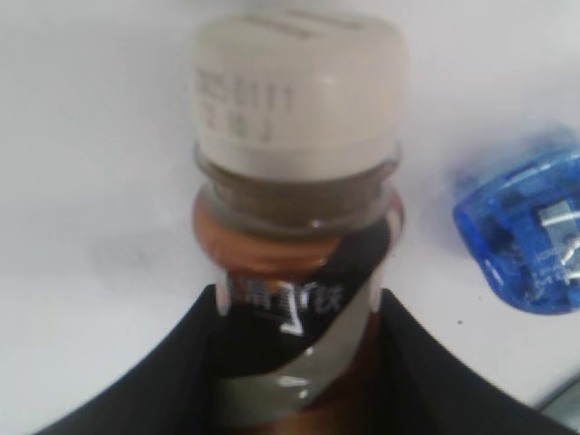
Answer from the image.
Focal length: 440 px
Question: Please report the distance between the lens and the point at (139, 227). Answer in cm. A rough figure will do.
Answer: 12

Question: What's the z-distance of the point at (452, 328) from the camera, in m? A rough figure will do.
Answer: 0.14

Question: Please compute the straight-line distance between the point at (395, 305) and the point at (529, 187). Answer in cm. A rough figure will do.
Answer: 4

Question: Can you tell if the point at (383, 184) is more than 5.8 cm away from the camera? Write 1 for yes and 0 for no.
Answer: 1

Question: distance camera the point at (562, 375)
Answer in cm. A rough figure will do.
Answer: 16

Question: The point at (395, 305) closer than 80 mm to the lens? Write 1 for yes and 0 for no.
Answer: 0

